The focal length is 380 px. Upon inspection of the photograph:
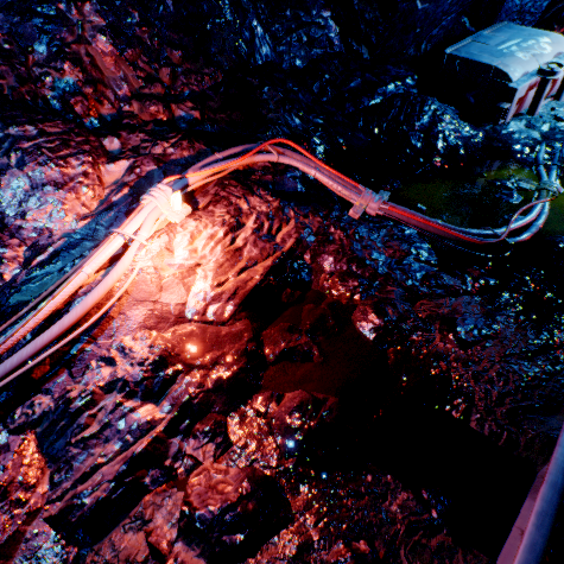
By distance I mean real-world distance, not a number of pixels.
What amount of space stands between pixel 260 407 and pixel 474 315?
5.43 ft

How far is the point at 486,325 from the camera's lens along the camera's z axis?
2.74 metres

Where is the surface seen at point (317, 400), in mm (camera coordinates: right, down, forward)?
(203, 699, 2329)

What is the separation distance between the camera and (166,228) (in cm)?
288

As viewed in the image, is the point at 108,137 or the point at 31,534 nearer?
the point at 31,534

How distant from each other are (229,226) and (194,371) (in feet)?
3.86

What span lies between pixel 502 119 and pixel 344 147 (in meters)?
2.28

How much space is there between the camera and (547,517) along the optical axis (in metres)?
1.78

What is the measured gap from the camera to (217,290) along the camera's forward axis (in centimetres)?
281

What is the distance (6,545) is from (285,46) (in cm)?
543

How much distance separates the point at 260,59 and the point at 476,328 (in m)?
3.74

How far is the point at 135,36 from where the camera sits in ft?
11.1

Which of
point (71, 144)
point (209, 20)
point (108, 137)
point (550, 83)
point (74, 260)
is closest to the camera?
point (74, 260)

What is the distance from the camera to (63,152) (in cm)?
289

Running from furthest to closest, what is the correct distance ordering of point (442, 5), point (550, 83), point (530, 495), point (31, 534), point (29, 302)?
point (442, 5), point (550, 83), point (29, 302), point (530, 495), point (31, 534)

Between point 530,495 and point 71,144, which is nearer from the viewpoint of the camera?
point 530,495

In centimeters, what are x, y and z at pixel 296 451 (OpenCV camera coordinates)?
(7, 90, 211)

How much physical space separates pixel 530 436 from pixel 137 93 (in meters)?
4.17

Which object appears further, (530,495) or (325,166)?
(325,166)

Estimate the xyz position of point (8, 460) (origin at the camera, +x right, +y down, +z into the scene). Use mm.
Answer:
(-1427, 922, 1944)

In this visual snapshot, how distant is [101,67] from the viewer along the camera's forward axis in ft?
11.1

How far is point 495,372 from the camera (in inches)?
97.4

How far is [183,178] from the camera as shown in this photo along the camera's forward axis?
3.14 m
